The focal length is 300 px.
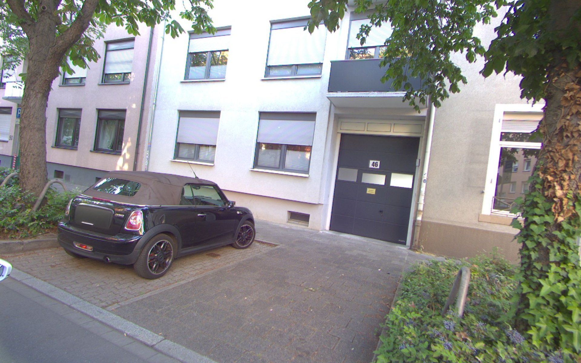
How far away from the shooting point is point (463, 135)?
7.60m

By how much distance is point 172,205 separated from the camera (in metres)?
4.50

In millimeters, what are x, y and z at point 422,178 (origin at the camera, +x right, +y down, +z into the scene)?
(3487, -290, 7948)

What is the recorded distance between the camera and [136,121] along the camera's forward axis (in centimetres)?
1263

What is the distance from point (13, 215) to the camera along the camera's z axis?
495 cm

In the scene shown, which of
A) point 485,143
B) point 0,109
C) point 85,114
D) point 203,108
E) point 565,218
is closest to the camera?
point 565,218

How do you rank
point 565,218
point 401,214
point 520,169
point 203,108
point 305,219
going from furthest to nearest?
point 520,169 > point 203,108 > point 305,219 > point 401,214 > point 565,218

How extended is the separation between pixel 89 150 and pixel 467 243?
15.5 m

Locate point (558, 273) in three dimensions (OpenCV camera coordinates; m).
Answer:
(1.91, 0.58, 2.14)

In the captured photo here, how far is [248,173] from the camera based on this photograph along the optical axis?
10164 mm

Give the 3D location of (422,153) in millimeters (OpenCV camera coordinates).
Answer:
(3693, -974, 8460)

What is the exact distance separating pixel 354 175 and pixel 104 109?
38.7 ft

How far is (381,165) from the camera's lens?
9056 millimetres

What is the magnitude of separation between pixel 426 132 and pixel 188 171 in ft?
27.1

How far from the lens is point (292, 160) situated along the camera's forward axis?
31.9 feet

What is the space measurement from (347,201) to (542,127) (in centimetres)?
706

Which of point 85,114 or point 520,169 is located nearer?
point 85,114

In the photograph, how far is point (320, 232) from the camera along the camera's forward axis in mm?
9063

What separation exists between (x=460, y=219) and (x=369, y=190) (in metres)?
2.54

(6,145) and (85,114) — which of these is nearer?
(85,114)

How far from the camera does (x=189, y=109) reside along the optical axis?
37.4 feet

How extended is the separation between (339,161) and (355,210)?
5.20 feet

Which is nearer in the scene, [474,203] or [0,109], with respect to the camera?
[474,203]
